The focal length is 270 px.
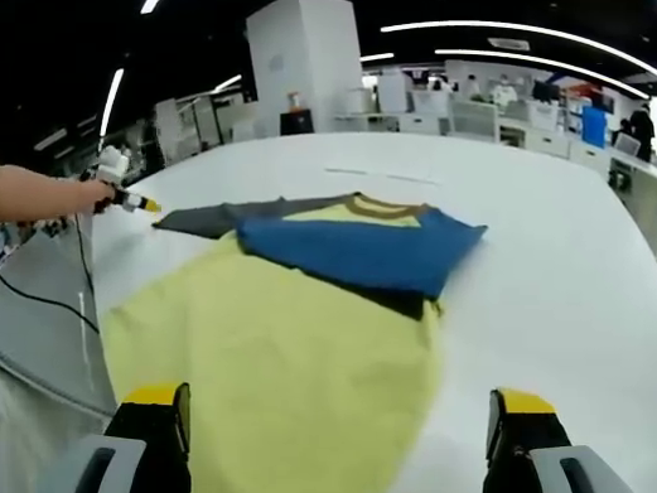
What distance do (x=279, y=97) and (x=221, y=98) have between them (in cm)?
221.6

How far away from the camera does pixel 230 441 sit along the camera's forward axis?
0.126 meters

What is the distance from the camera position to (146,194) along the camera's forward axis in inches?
34.19

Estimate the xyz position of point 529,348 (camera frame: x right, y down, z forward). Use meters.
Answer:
(0.146, 0.072, 0.144)

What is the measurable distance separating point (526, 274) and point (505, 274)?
0.080 ft

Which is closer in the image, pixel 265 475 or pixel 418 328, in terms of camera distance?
pixel 265 475

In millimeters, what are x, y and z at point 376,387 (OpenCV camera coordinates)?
(30, 88, 150)

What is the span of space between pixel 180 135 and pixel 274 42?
295.8 cm

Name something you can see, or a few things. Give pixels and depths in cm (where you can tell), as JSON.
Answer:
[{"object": "yellow shirt", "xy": [280, 371], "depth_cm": 17.2}, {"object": "grey panel", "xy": [40, 308]}, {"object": "blue sleeve", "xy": [356, 251], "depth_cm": 27.6}, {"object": "white table", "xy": [570, 270]}, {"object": "dark grey sleeve", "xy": [198, 216], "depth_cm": 49.0}]

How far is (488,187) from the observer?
42.1cm

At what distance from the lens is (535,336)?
151 mm

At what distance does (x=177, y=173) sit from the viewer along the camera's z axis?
110.8 cm

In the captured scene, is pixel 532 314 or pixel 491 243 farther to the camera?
pixel 491 243

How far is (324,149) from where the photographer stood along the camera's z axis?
2.826 feet

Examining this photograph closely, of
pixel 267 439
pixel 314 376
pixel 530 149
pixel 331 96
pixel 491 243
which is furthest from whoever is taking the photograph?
pixel 331 96

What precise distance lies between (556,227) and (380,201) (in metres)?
0.271

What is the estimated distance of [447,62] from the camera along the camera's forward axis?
14.861ft

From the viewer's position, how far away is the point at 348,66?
300.6 centimetres
